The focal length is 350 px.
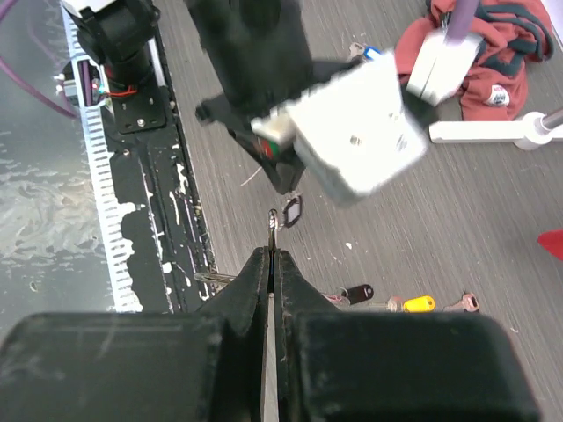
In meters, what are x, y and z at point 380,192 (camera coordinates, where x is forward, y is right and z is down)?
(0.527, 0.158, -0.033)

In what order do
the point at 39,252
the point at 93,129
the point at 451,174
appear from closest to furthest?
the point at 39,252 → the point at 93,129 → the point at 451,174

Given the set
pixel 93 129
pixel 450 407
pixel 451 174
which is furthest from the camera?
pixel 451 174

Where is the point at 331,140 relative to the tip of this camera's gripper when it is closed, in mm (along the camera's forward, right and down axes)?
(-20, 23, -46)

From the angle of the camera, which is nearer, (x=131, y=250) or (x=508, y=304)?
(x=131, y=250)

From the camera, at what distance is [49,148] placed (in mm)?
484

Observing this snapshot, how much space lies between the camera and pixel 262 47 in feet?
0.561

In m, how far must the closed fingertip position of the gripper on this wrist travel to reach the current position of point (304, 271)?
0.345

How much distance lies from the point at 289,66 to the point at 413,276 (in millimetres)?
412

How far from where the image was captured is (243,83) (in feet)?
0.598

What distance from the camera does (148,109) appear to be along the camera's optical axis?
20.05 inches

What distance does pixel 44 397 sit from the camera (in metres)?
0.030

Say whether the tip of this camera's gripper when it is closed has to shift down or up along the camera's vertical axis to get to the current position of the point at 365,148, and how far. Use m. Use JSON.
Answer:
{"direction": "up", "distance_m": 0.042}

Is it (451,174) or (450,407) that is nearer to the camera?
(450,407)

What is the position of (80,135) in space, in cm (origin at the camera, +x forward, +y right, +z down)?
(49.3, -28.3, -11.4)

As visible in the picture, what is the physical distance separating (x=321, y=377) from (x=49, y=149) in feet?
1.858

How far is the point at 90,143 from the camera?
49.2 centimetres

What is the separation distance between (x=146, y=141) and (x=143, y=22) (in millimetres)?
158

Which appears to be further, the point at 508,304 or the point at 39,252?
the point at 508,304

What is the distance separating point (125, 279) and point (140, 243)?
0.050m

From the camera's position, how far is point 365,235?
50.9 cm

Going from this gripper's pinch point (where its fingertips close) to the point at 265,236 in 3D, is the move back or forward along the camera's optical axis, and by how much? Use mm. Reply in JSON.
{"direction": "forward", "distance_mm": 342}

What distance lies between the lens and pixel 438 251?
0.515 metres

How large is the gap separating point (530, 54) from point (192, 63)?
563mm

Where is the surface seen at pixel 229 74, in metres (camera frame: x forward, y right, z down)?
(0.184, -0.025, -0.075)

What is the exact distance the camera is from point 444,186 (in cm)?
54.1

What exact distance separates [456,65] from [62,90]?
0.550 metres
